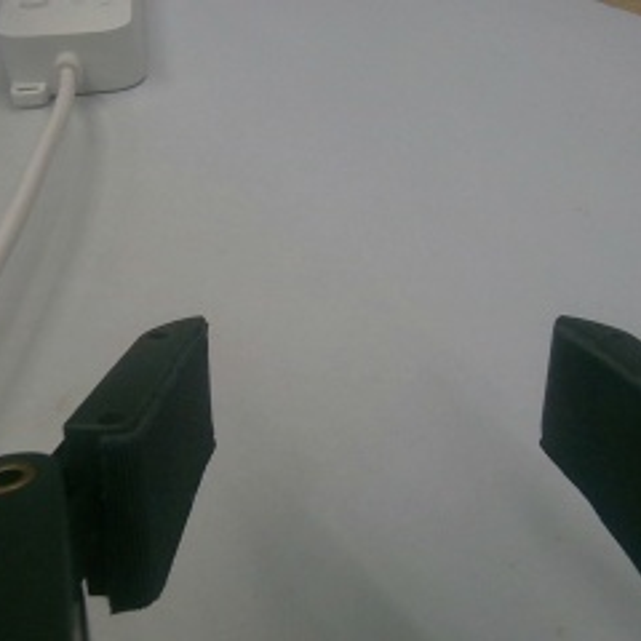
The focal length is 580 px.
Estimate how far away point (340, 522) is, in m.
0.15
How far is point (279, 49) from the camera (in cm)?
34.7
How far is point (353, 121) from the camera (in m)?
0.29
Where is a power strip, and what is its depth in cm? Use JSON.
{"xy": [81, 33], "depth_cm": 28.1}
